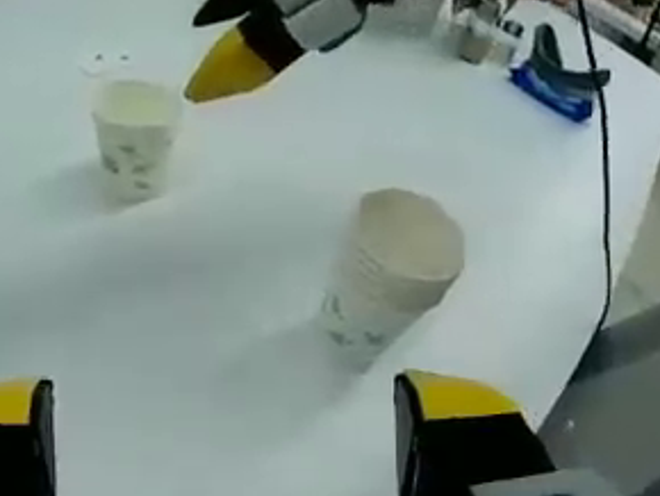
Input: If I'm looking through this camera, how far away is point column 126, row 253 (cm)? Round it. Digits only.
Output: 35
Input: Looking at this photo, is point column 117, row 142 or point column 604, row 269 farther from where the picture was taken?
Output: point column 604, row 269
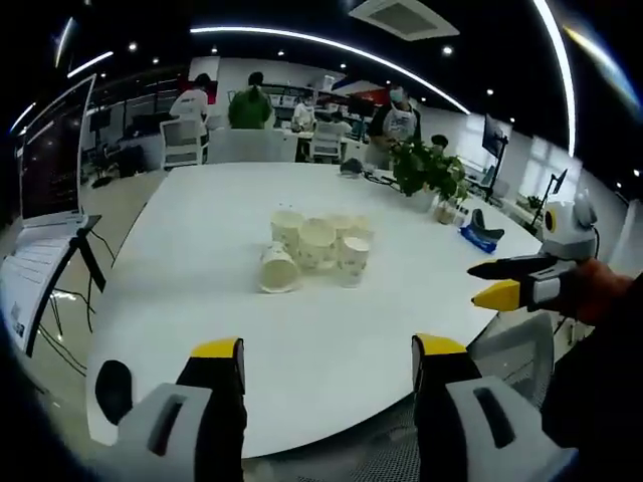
Input: If I'm looking through this camera, how far away is point column 378, row 242 (cm)? Round it. Digits only.
Output: 59
Input: Looking at this photo, is point column 350, row 114 or point column 170, row 162 farther from where the picture was taken?
Output: point column 350, row 114
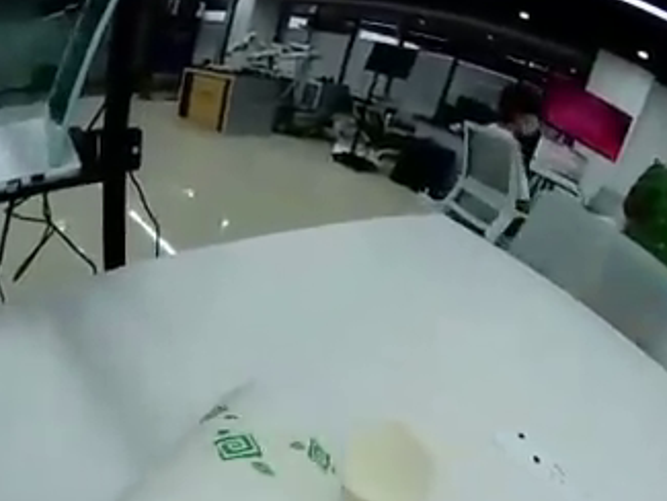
Input: If I'm looking through this camera, how far away is point column 620, row 421 (cm)? Round it. Digits only.
Output: 51
Input: Looking at this photo, is point column 1, row 360 or point column 360, row 85 farther from where the picture was taken?
Output: point column 360, row 85
